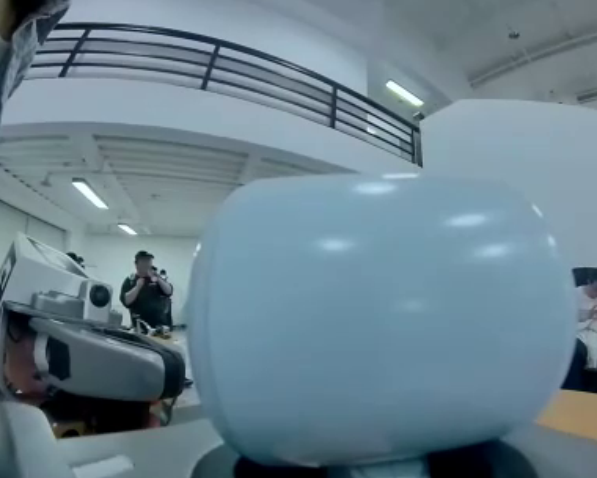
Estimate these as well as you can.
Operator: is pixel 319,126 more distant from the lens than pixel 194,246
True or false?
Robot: False
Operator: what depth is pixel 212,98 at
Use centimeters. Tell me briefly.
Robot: Its depth is about 208 cm.
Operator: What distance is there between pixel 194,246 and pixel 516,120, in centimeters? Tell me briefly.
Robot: Close to 708 cm.
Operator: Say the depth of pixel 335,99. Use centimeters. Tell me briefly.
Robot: Around 267 cm.
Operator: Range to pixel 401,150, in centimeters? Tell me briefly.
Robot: I'd say 305 cm.
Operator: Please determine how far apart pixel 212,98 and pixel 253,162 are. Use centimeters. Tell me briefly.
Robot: roughly 78 cm
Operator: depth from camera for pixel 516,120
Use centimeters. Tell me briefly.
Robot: Close to 173 cm.
